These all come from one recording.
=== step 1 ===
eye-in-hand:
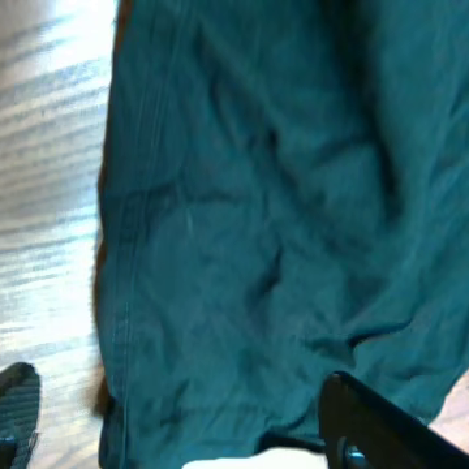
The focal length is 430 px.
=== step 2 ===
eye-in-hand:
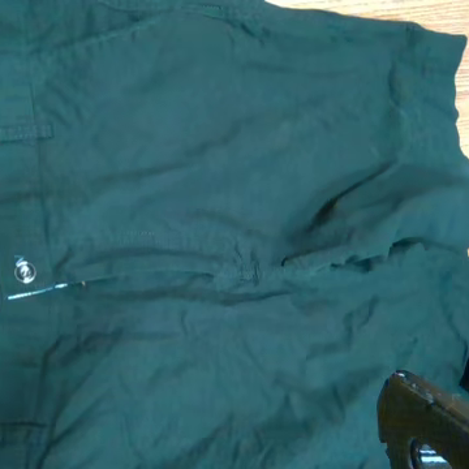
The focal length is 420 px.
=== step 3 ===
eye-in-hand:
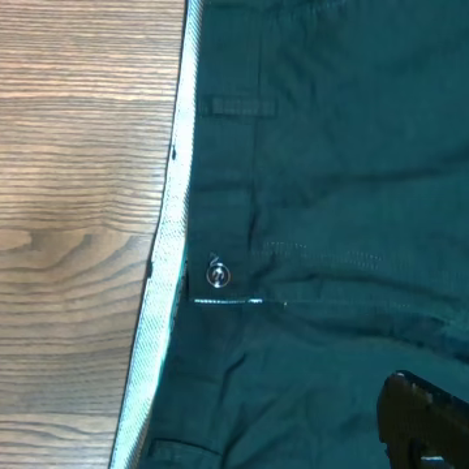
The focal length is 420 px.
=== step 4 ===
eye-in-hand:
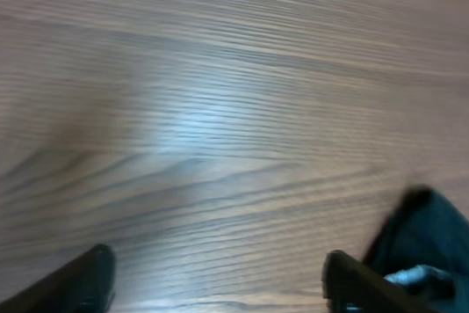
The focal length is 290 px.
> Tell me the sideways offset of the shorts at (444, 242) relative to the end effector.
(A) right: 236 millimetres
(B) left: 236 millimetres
A
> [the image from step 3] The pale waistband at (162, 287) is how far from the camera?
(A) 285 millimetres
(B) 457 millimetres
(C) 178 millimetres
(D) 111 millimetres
A
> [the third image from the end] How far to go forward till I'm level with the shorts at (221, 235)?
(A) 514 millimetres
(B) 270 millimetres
B
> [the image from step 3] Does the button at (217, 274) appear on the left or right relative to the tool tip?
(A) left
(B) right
B
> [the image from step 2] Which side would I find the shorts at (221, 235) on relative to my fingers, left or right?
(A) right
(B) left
A
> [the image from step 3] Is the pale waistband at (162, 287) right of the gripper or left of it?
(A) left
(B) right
A
